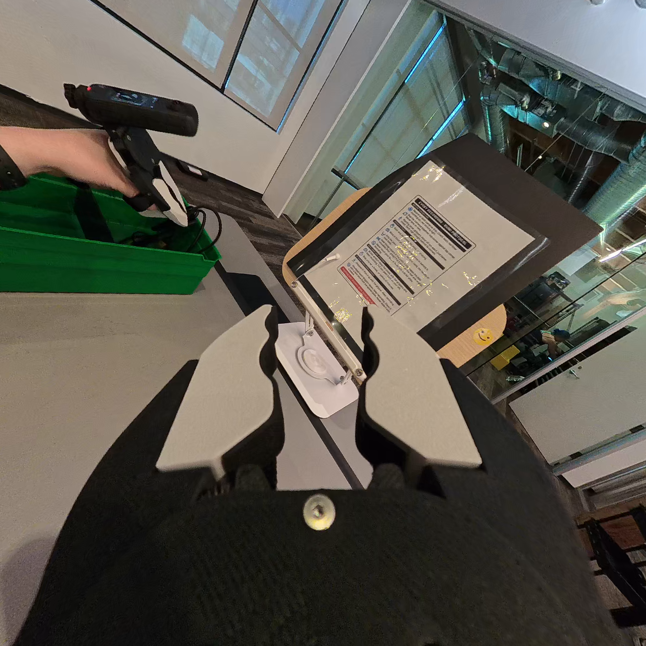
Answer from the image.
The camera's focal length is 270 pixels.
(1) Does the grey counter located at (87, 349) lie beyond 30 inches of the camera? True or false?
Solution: false
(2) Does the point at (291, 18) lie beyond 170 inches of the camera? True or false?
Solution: false
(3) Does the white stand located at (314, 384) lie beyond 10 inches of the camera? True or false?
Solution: true
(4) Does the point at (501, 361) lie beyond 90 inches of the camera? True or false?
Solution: true
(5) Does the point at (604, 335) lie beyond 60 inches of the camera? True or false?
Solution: true
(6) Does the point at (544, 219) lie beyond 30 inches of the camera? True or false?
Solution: false
